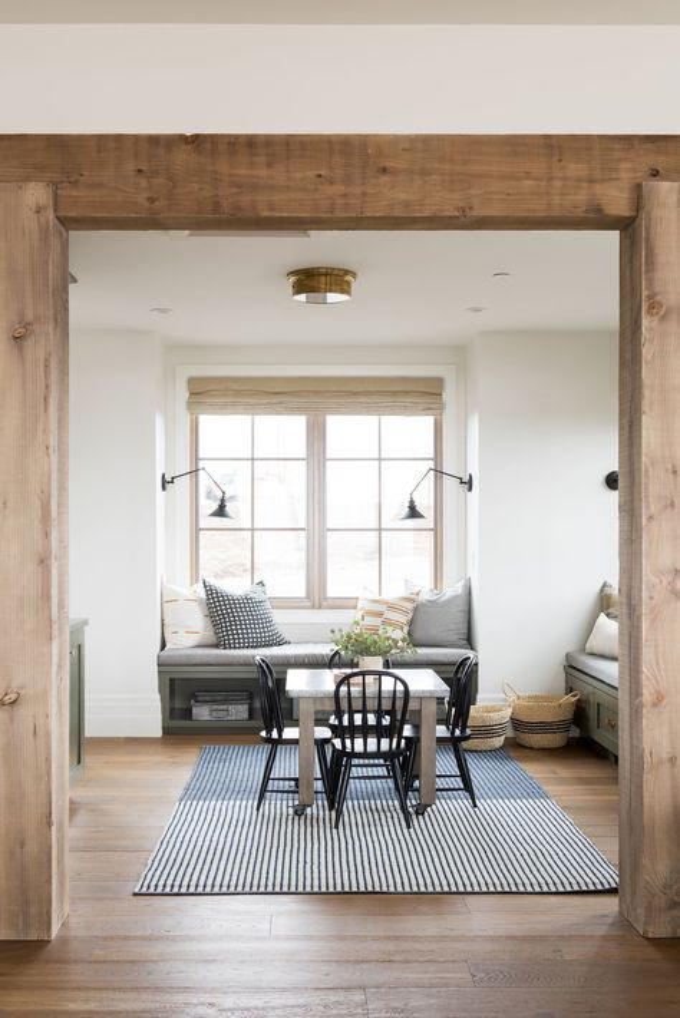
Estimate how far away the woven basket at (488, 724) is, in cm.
667.2
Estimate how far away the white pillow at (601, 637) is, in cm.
684.4
